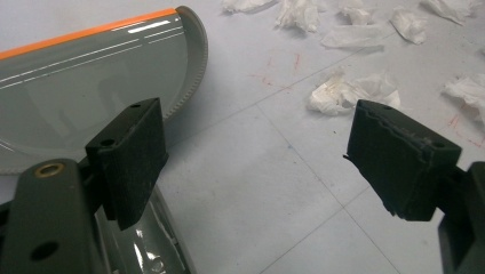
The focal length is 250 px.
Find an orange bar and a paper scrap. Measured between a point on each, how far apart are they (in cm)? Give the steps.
Orange bar: pixel (18, 50), depth ≈ 19.8 cm
Paper scrap: pixel (408, 24), depth ≈ 23.7 cm
Gap in the image plane ≈ 34.2 cm
Depth gap = 23.7 - 19.8 = 3.9 cm
Straight-line distance = √(gap in the image plane² + depth gap²) = √(34.2² + 3.9²) = 34.4 cm
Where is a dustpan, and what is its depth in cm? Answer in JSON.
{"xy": [74, 77], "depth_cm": 19.0}
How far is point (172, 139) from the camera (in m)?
0.168
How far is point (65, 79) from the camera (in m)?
0.188
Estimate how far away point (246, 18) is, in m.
0.239
